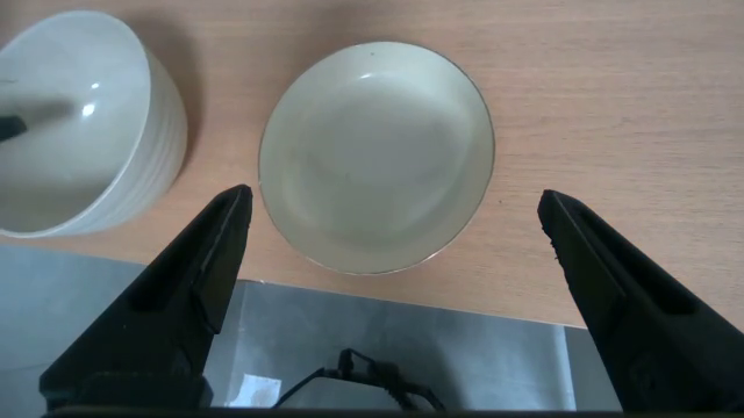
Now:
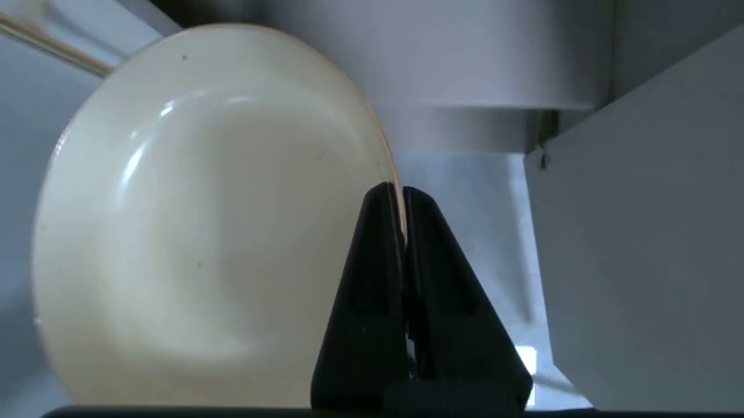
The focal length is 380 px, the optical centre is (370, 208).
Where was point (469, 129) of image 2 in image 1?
hidden
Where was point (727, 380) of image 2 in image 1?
out of view
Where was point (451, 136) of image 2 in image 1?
hidden
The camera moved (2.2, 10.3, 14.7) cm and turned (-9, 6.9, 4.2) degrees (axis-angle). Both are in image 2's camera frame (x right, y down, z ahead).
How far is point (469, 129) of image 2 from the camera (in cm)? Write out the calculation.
Match in image 1: hidden, so can't triangulate
Depth by eye ≈ 72.3 cm
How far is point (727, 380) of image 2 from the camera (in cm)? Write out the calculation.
Match in image 1: out of view, so can't triangulate
Depth by eye ≈ 28.3 cm
